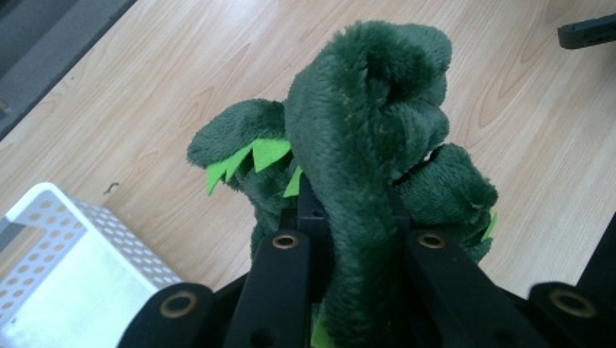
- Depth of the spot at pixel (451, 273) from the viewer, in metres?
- 0.063 metres
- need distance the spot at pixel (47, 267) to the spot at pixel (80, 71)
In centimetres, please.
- 24.4 centimetres
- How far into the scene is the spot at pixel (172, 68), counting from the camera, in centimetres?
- 38.6 centimetres
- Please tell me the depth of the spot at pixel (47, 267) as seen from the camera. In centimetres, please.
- 32.1 centimetres
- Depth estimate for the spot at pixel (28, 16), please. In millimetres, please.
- 1222 millimetres
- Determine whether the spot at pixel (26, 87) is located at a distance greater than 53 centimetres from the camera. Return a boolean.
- true
